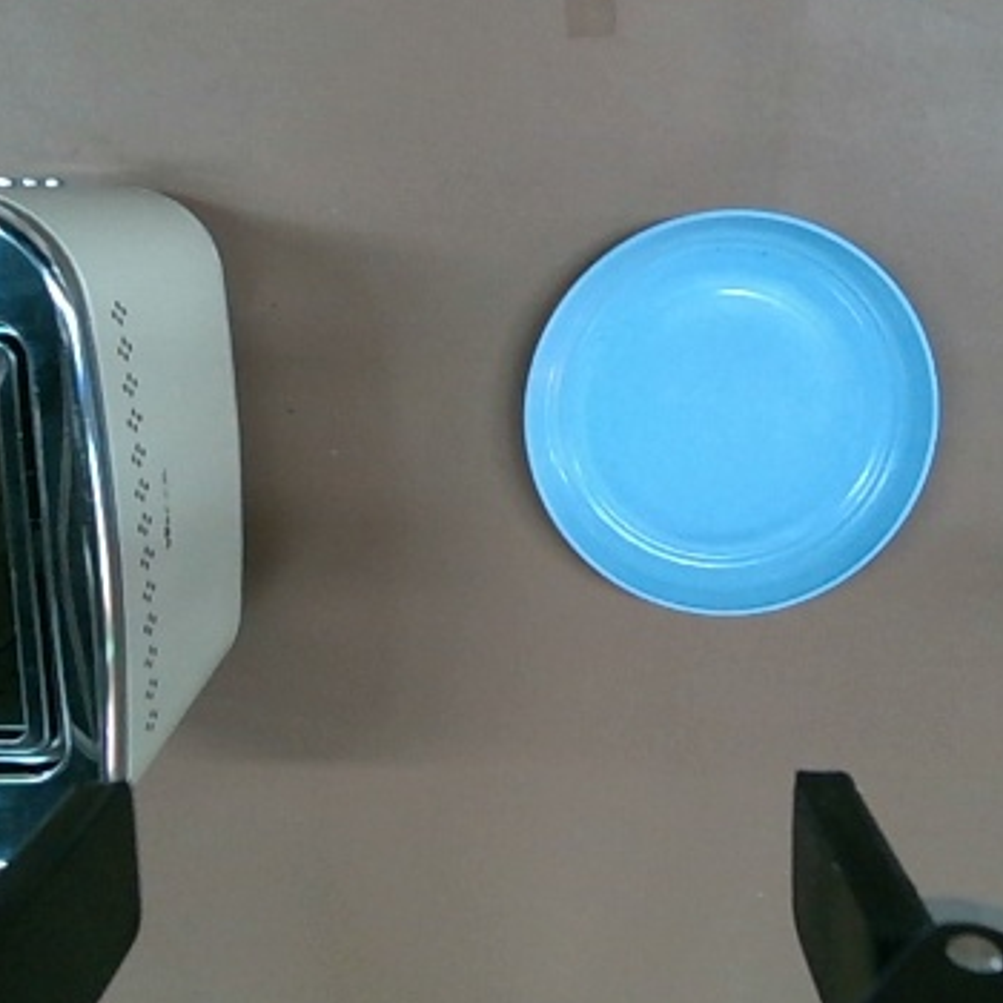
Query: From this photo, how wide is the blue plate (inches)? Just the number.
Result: 8.0
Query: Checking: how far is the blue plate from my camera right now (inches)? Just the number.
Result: 21.5
